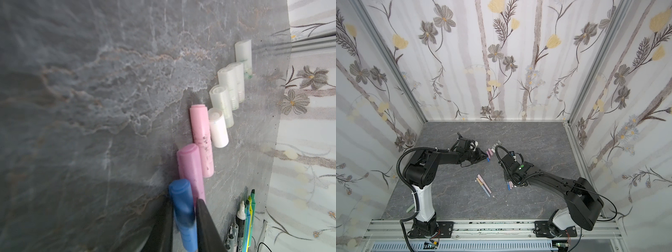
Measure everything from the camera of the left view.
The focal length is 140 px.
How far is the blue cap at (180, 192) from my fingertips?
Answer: The straight-line distance between the gripper tips and the blue cap at (180, 192) is 0.6 inches.
